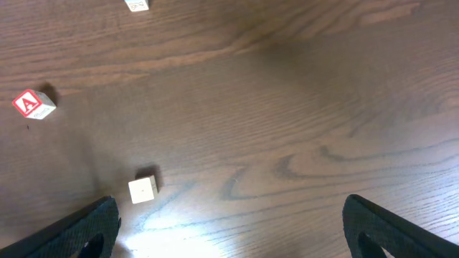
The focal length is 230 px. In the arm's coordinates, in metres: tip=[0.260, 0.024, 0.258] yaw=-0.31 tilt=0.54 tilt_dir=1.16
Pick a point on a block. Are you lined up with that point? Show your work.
Block: at (32, 103)
Going straight down, the gripper lands at: (217, 169)
Offset right in the image ≈ -0.259 m
Offset up in the image ≈ 0.091 m
Image right, in the arm's axes = (cos(yaw), sin(yaw)) = (cos(-0.31), sin(-0.31)) = (0.952, -0.305)
Image up, in the arm's axes = (-sin(yaw), cos(yaw)) = (0.305, 0.952)
Move = offset right × image right + offset up × image up = -0.259 × (0.952, -0.305) + 0.091 × (0.305, 0.952) = (-0.219, 0.166) m
New position = tip + move = (0.260, 0.024) + (-0.219, 0.166) = (0.041, 0.190) m
Distance to move = √((-0.219)² + 0.166²) = 0.275 m
Lined up (within 0.02 m)? 0.275 ≥ 0.02, so no
